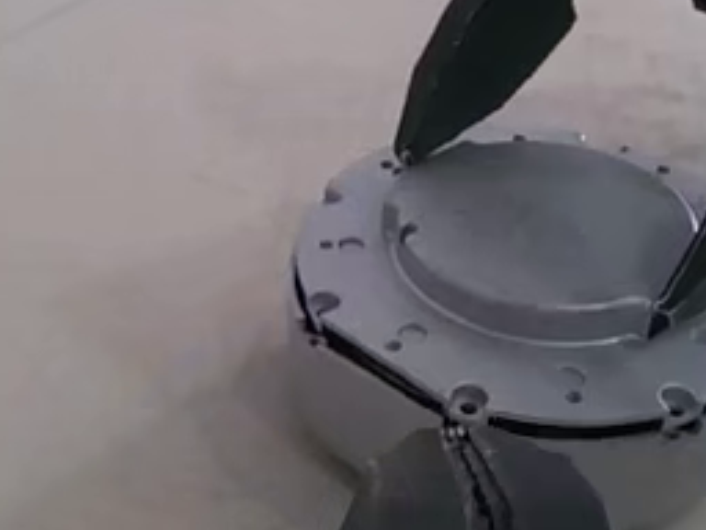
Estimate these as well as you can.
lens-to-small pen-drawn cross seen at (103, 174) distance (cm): Not in this picture
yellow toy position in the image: No yellow toy in view
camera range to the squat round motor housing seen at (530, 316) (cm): 18.8
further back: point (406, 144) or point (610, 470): point (406, 144)
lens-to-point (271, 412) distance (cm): 21.6
